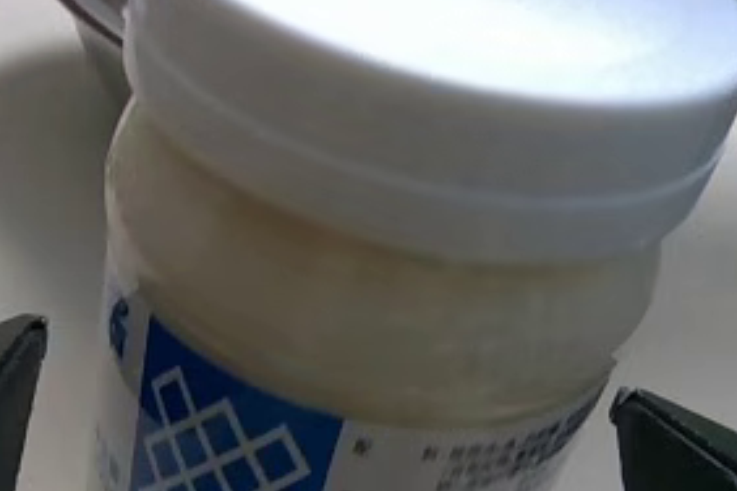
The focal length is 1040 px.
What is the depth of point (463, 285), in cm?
9.1
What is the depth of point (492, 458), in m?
0.106
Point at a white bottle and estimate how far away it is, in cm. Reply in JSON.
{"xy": [435, 105], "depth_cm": 7.8}
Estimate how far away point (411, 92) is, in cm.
7.8
